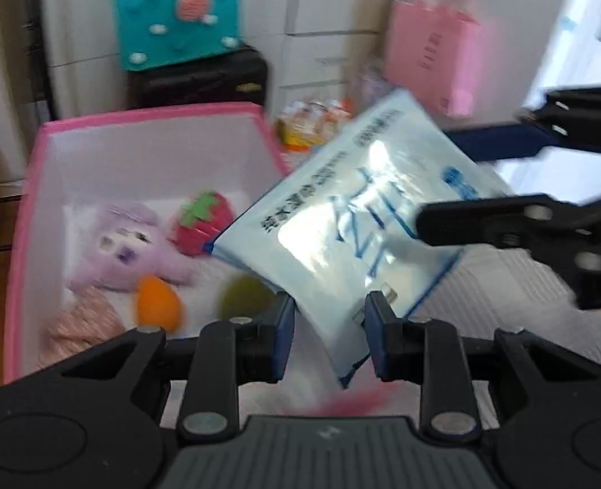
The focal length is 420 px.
Which of the strawberry toy at (203, 222) and the spot at pixel (305, 117) is at the front, depth-wise?

The strawberry toy at (203, 222)

Please report the distance between the lens and the green toy at (245, 298).

326 mm

how much further is the purple plush at (126, 250) than the pink box at (24, 216) from the cam

81 mm

Need depth of the spot at pixel (484, 295) from the camera.

401 mm

What's the distance from my viewpoint to the orange toy at (160, 304)?

308 mm

